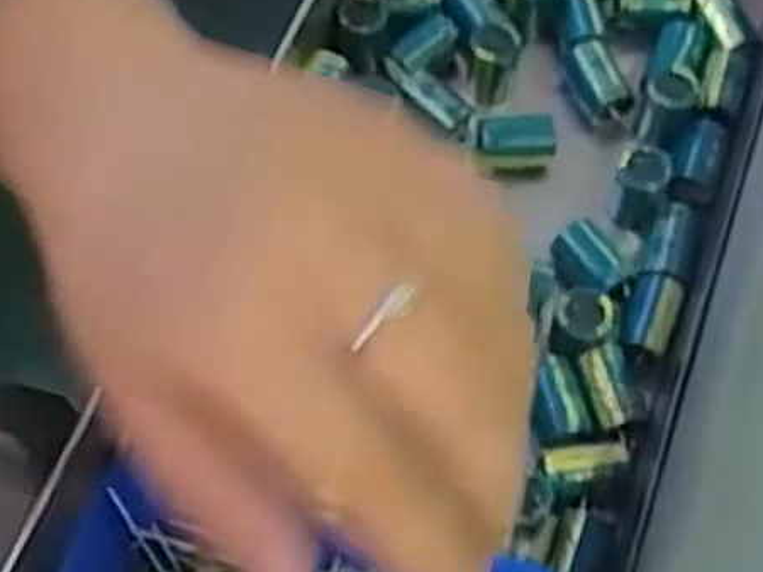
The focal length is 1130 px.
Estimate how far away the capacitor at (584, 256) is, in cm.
38.0
